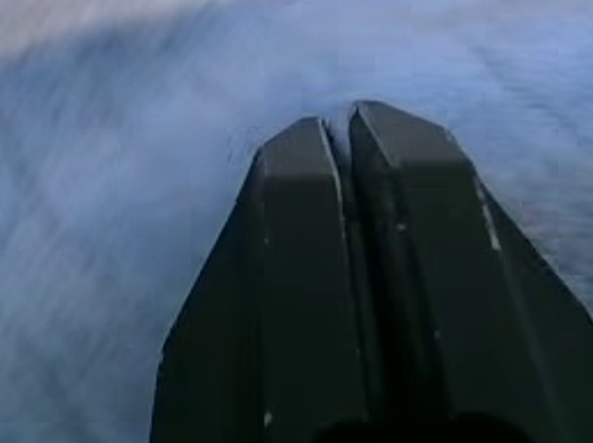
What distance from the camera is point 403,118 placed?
0.092 metres

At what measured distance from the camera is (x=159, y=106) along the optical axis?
0.354 ft

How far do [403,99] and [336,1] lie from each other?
2.0cm

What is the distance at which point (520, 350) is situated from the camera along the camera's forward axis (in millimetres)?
64

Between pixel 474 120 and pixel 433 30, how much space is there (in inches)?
0.63

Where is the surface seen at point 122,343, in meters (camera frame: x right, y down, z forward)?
(-0.016, 0.011, 0.088)

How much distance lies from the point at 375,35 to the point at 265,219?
1.98 inches

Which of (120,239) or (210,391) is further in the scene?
(120,239)

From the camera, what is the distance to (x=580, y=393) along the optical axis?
6.5 cm

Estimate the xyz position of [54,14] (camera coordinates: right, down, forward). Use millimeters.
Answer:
(-32, -27, 116)

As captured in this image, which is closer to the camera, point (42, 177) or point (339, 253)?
point (339, 253)

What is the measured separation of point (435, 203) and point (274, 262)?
0.046 feet

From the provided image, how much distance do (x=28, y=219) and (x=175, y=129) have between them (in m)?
0.020

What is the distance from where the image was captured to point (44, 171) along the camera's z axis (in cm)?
10.2

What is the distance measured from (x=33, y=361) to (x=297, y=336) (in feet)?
0.114

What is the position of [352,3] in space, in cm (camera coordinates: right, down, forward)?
(0.8, -2.9, 12.0)

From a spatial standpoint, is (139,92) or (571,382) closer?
(571,382)

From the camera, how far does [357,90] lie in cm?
11.1

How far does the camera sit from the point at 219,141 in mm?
105

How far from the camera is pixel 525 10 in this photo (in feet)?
0.385

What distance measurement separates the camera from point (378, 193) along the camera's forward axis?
0.077m
